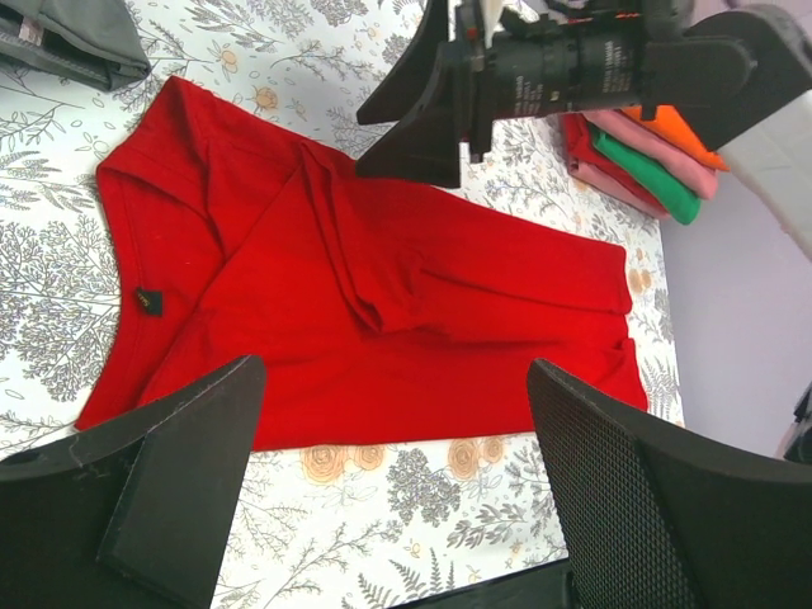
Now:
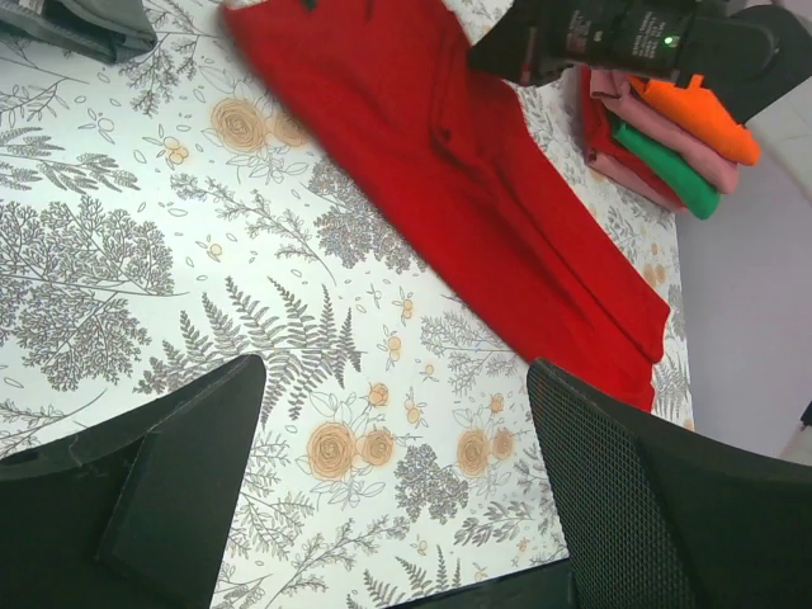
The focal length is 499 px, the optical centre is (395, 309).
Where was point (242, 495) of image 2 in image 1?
[239, 499]
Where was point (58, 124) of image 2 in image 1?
[56, 148]
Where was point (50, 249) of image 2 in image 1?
[48, 266]
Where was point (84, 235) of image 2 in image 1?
[81, 252]
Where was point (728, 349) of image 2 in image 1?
[715, 351]
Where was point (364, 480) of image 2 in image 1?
[357, 484]
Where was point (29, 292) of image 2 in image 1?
[29, 307]
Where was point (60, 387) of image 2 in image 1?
[59, 398]
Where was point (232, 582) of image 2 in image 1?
[229, 586]
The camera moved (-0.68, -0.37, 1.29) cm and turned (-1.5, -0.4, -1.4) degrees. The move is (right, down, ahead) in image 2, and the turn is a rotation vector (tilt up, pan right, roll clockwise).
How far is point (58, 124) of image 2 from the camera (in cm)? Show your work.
Match in image 1: (56, 148)
Lens distortion: small
With the camera's turn undone = (56, 148) rotated by (1.5, 0.4, 1.4) degrees = (62, 126)
Parallax in x = 62 − 58 = 4 px, too small to triangulate
Depth ≈ 27.5 cm
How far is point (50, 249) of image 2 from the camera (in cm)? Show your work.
Match in image 1: (48, 266)
Lens distortion: small
With the camera's turn undone = (48, 266) rotated by (1.5, 0.4, 1.4) degrees = (53, 245)
Parallax in y = 245 − 249 = -4 px, too small to triangulate
Depth ≈ 26.5 cm
